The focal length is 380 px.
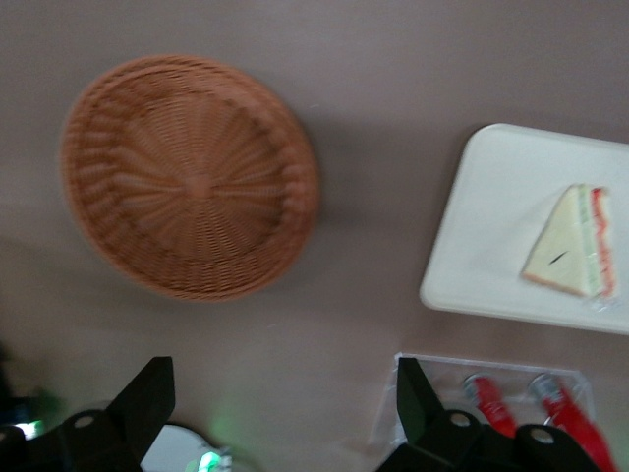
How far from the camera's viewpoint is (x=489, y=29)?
415 millimetres

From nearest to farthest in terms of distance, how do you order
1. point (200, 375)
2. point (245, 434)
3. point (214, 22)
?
point (214, 22) → point (200, 375) → point (245, 434)

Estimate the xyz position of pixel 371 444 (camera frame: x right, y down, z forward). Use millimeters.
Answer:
(100, 379, 706)

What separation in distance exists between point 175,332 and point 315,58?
1.463ft

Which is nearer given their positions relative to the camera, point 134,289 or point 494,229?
point 494,229

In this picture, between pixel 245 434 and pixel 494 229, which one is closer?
pixel 494 229

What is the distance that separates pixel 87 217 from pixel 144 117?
14.0 cm

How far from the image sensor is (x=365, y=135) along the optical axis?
464mm

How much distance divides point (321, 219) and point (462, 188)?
0.186 metres

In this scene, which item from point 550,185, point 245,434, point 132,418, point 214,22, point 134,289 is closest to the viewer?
point 132,418

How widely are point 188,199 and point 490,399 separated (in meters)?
0.536

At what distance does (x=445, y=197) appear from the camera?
49.8cm

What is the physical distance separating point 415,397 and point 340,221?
402 millimetres

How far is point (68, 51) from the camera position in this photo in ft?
1.397

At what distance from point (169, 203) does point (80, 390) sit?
40.8 cm

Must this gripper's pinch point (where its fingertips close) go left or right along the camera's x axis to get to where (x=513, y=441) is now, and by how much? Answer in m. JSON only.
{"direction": "right", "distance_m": 0.064}

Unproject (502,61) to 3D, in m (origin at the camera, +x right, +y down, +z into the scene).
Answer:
(0.210, -0.203, 0.428)

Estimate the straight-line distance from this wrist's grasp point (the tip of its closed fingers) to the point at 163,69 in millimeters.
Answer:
347

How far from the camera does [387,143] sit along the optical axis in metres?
0.468

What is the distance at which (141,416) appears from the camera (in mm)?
121

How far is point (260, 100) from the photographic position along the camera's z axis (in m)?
0.399

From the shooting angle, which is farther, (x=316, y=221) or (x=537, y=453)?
(x=316, y=221)

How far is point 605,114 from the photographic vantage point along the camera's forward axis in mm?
453

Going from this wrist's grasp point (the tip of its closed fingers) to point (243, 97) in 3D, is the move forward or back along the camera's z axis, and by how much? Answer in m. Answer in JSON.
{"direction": "forward", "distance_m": 0.248}

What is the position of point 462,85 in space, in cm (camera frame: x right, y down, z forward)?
(16.8, -18.1, 43.9)

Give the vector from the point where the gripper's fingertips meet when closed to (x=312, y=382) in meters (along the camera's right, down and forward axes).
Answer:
(0.004, 0.184, 0.474)

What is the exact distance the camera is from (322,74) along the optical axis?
1.424 ft
